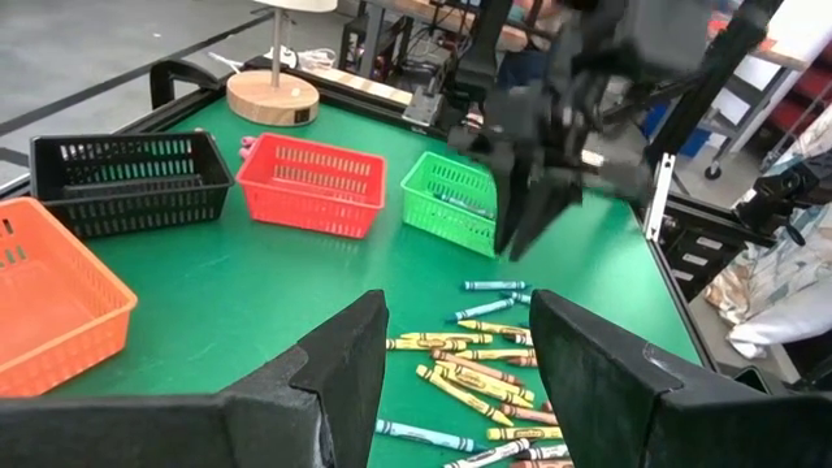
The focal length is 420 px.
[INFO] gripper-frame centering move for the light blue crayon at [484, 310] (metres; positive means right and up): (+0.058, -0.169)
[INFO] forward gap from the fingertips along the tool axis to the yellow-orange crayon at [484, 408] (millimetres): 189
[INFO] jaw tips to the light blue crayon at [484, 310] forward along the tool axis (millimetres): 299
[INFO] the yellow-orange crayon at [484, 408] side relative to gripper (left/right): right
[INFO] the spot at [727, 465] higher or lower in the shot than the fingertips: lower
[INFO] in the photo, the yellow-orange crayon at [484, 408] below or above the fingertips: below
